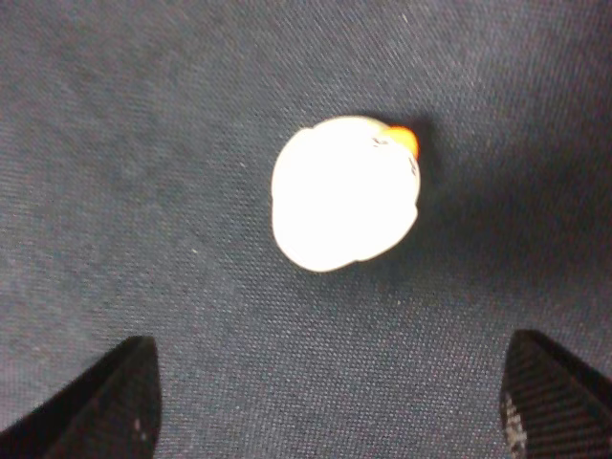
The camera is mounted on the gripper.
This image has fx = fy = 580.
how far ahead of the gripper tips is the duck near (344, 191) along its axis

Approx. 4.9 cm.

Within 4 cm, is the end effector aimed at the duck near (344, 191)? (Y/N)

Y

